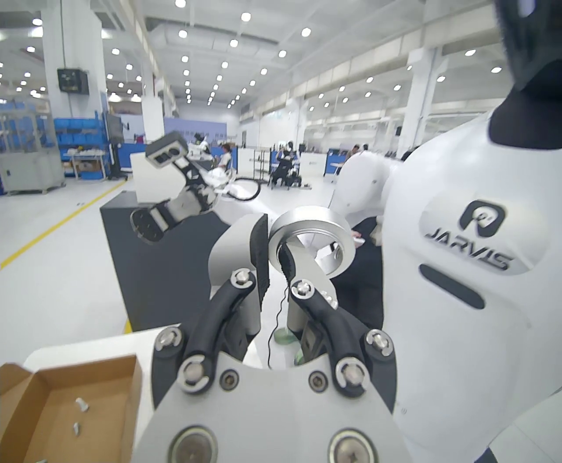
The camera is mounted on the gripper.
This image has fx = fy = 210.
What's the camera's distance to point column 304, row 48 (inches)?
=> 220.8 inches.
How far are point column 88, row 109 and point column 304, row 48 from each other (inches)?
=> 223.4 inches.
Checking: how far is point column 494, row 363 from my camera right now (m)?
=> 0.183 metres.
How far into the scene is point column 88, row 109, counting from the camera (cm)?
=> 436.0 centimetres.
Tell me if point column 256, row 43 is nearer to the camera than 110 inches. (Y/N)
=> N.
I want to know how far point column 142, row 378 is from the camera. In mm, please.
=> 480 millimetres.
